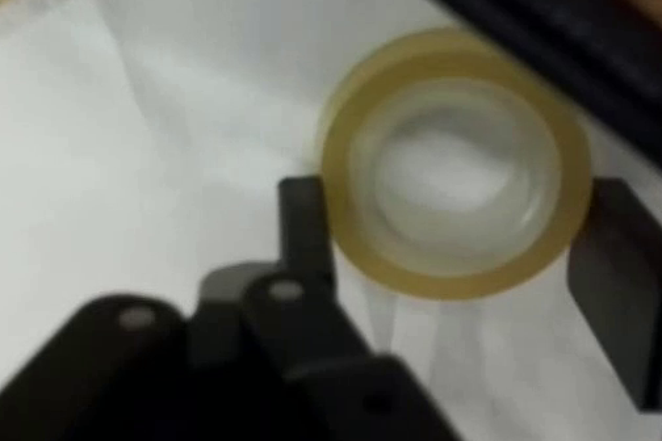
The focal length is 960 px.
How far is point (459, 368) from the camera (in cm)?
19.3
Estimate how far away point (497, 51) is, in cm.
16.1
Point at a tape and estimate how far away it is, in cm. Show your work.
Position in the image: (447, 252)
Opposite edges: (334, 94), (560, 255)
Apparent span = sqrt((560 - 334)^2 + (255 - 94)^2) = 277 px
Actual span: about 4.8 cm
Distance = focal length * actual span / apparent span = 960 * 4.8 / 277 = 16.6 cm
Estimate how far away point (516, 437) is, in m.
0.20
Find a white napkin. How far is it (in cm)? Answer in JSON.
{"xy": [45, 173], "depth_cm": 18.7}
